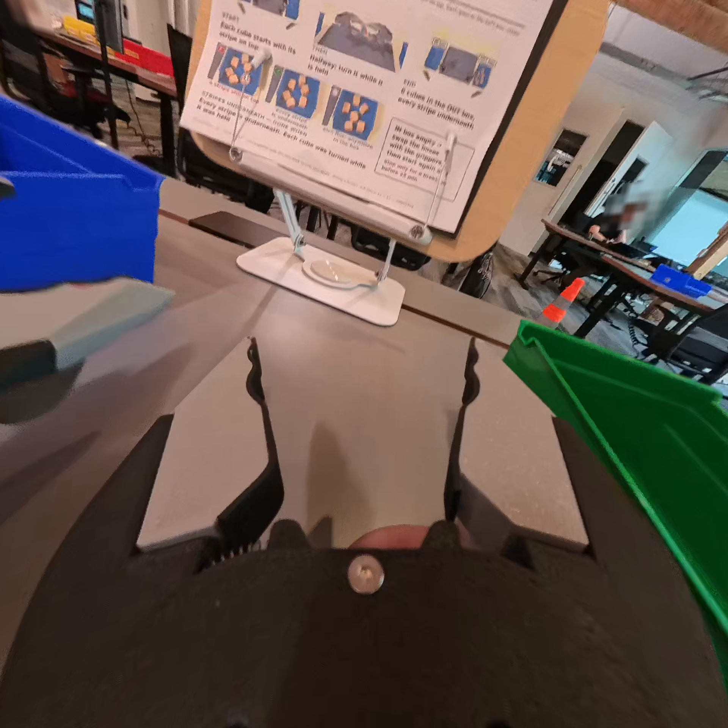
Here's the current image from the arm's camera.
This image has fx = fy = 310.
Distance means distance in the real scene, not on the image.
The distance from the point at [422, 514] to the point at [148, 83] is 276.2 cm.
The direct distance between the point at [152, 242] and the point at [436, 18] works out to 31.0 cm.
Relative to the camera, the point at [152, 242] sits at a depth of 27.6 cm.
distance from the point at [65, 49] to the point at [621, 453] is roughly 327.8 cm
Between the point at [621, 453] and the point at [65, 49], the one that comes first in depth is the point at [621, 453].
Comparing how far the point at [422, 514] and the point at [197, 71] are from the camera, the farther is the point at [197, 71].
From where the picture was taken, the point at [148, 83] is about 183.6 cm away.
